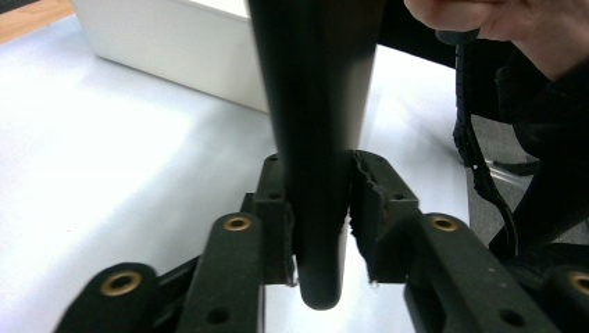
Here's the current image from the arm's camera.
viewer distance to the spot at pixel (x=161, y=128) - 274 mm
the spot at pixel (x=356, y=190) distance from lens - 97 mm
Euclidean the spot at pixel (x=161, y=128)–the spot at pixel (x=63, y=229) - 112 mm
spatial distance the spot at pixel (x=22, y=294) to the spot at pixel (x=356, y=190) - 202 mm
